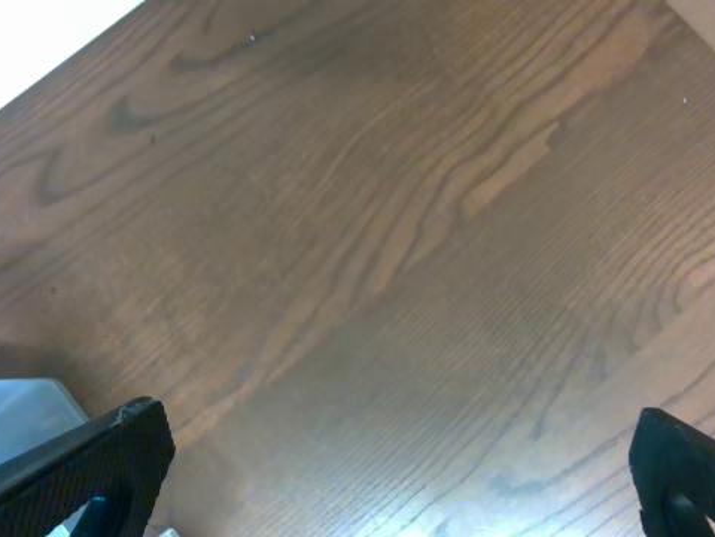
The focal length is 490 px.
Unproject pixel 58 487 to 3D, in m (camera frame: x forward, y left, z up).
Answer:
(0.072, 0.043, -0.031)

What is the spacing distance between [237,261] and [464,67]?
0.875 feet

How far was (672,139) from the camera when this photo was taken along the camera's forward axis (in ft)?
1.33

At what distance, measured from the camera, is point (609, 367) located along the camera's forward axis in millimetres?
392

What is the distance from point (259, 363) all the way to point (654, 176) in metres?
0.38

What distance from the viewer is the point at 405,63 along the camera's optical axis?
1.429 ft

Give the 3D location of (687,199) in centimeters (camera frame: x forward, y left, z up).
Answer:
(39.9, -28.9, 6.1)

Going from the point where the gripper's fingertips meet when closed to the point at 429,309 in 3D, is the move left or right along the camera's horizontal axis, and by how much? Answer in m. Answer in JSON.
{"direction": "right", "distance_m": 0.056}

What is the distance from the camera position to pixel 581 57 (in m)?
0.42

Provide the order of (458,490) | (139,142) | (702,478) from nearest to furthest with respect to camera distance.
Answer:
(702,478) → (458,490) → (139,142)

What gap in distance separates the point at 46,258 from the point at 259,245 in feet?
0.63

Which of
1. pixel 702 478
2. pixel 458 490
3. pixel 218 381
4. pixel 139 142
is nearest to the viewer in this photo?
pixel 702 478

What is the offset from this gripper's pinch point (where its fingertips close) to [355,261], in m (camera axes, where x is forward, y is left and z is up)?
(0.327, 0.008, 0.040)

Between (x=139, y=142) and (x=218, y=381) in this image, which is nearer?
(x=218, y=381)

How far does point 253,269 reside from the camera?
42.9 centimetres

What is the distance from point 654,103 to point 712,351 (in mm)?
222

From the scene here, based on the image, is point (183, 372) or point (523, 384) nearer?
point (523, 384)

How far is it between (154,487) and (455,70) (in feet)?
1.38

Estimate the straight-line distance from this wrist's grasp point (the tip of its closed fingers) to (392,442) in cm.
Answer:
32.8

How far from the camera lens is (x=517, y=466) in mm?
391

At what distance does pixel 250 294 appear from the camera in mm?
427

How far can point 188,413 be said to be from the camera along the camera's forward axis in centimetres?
42.2

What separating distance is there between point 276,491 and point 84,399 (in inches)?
7.24

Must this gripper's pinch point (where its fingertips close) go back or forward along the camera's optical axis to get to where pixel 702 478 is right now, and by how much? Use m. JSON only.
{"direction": "back", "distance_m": 0.026}

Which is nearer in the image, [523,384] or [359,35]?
[523,384]

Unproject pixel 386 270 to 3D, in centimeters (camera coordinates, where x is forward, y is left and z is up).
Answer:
(41.8, -2.6, -0.2)

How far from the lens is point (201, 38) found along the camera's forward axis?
45.6cm
